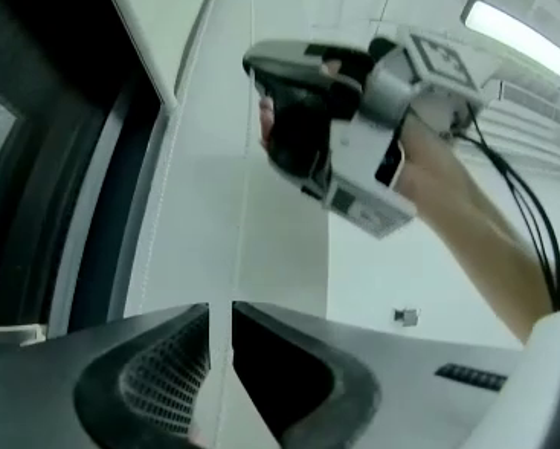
Of the spot at (194, 225) and the spot at (246, 86), which lies nearer to the camera? Answer in a sentence.

Of the spot at (194, 225) and the spot at (246, 86), the shallower in depth is the spot at (194, 225).

How far off is the spot at (46, 122) from whoever took this picture, in cm? Round it. Answer in a sentence.

In this image, the depth of the spot at (46, 122) is roughly 15 cm.

Estimate how far from the lens the spot at (382, 200) is. (Unit: cm) Round it. Answer in a sentence.

The z-distance from the camera to the spot at (382, 200) is 14 cm.

